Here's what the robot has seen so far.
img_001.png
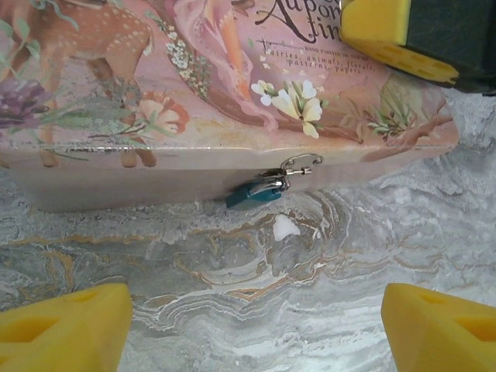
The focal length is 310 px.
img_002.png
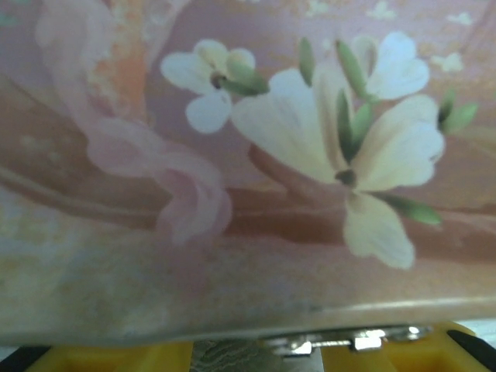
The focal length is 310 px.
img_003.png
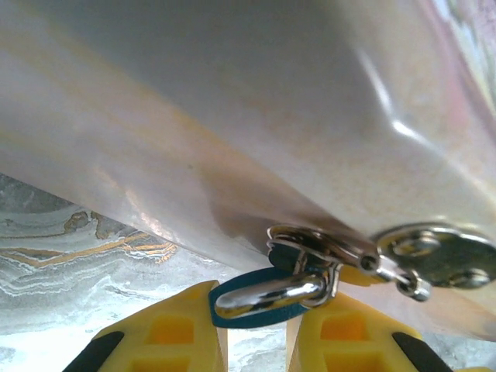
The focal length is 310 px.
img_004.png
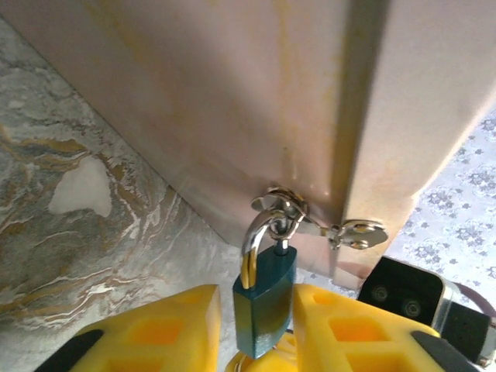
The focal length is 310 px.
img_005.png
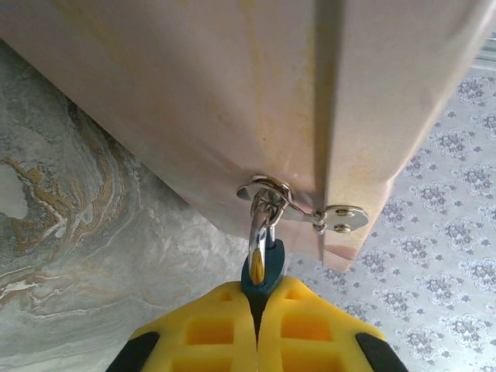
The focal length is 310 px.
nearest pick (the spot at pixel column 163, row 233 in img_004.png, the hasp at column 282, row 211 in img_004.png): The hasp at column 282, row 211 in img_004.png
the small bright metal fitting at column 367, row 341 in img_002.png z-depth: 5.9 cm
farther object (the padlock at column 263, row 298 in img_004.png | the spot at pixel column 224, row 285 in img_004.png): The spot at pixel column 224, row 285 in img_004.png
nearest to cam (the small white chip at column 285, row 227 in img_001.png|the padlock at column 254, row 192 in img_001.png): The padlock
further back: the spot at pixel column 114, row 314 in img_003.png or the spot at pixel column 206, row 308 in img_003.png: The spot at pixel column 114, row 314 in img_003.png
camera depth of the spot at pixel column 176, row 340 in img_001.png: 16.5 cm
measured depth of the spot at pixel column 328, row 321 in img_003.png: 7.0 cm
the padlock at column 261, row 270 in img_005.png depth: 8.1 cm
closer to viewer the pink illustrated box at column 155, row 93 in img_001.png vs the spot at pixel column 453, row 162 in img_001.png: The pink illustrated box at column 155, row 93 in img_001.png
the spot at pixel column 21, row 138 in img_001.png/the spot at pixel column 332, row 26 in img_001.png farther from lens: The spot at pixel column 332, row 26 in img_001.png
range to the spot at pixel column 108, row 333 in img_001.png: 8.1 cm
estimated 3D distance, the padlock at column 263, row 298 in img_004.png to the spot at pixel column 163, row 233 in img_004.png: 6.4 cm
